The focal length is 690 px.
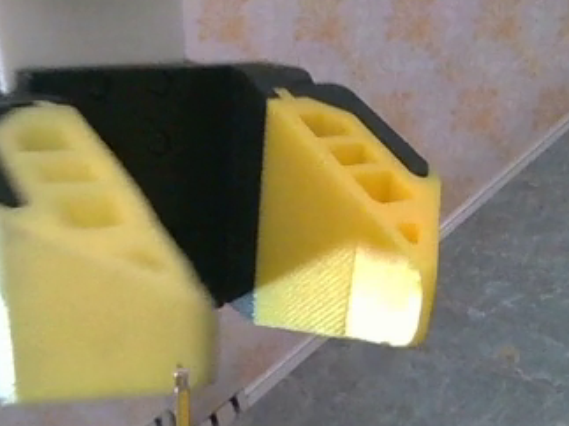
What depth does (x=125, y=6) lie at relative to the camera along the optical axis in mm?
162

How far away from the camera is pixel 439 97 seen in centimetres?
74.8

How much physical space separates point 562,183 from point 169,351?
0.59m

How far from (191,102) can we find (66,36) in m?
0.03

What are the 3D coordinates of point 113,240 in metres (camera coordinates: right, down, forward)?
(-0.026, 0.004, 0.104)

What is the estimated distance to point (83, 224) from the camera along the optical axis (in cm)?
11.1

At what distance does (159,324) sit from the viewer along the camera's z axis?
10.0 centimetres

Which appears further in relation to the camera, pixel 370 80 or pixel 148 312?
pixel 370 80

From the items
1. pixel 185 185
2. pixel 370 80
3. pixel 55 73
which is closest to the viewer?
pixel 55 73

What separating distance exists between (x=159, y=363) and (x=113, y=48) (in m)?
0.09

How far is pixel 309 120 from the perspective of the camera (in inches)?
6.37

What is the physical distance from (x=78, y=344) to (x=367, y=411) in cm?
49.5

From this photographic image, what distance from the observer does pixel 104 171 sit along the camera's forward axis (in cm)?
11.9

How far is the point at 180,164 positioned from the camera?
0.17 metres

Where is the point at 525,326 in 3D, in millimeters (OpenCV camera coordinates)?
(176, 85, 532)

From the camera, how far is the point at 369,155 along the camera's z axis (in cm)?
15.5

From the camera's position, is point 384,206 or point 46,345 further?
point 384,206

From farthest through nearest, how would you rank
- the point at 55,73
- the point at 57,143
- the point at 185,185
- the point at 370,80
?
the point at 370,80 > the point at 185,185 > the point at 55,73 > the point at 57,143

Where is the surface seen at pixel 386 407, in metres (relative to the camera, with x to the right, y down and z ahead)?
(0.080, 0.155, 0.555)

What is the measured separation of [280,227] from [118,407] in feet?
2.15

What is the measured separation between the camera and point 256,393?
70.6 cm

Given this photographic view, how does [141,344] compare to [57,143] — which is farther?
[57,143]

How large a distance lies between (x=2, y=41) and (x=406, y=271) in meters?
0.10
